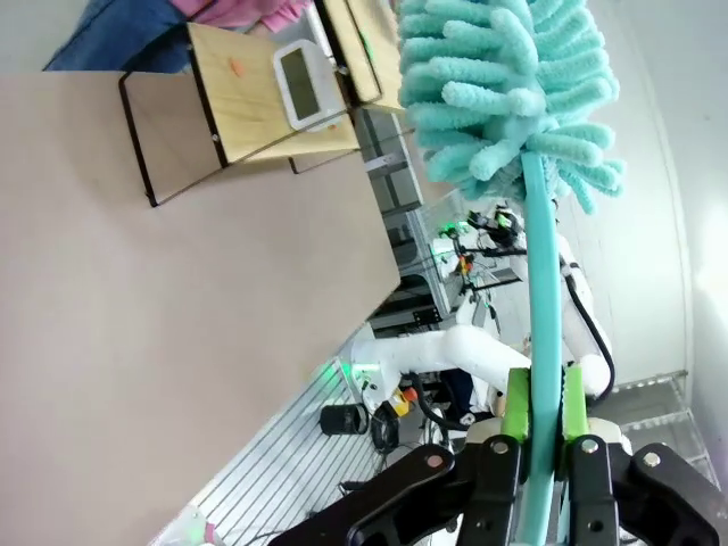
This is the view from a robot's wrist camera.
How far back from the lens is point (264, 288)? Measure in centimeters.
73.3 centimeters.
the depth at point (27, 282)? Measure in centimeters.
33.0 centimeters.
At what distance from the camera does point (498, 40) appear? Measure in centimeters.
12.1 centimeters.
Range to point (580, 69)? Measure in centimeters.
12.3 centimeters.
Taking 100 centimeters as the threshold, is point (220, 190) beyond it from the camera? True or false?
False.
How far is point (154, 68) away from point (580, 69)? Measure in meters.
0.640 meters.
